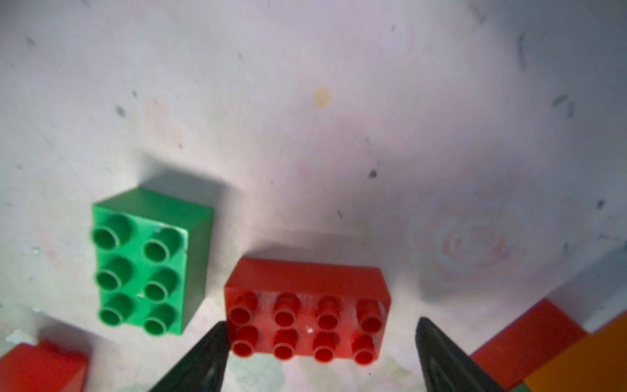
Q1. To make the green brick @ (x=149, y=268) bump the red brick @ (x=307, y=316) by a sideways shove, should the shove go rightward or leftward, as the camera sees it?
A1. rightward

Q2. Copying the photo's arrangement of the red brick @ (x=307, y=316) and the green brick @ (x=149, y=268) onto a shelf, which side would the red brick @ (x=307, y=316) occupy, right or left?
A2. right

